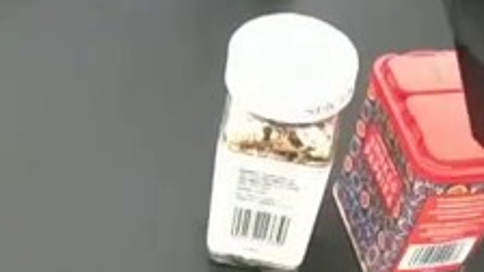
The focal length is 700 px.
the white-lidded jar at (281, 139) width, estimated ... 1.6 inches
